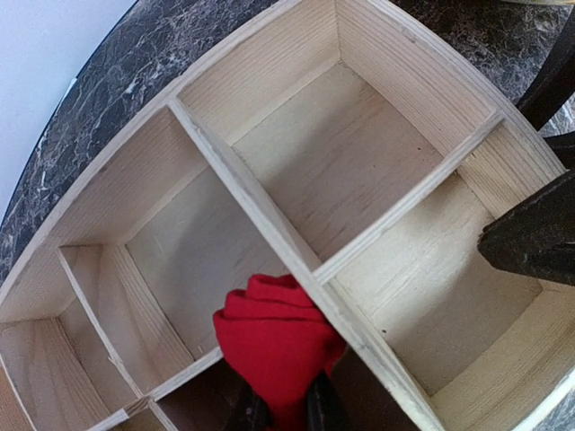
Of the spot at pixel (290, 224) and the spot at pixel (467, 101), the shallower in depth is the spot at pixel (467, 101).
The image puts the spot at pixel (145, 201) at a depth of 13.2 cm.
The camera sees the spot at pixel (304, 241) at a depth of 12.5 cm.
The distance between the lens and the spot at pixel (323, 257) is 12.5 cm.
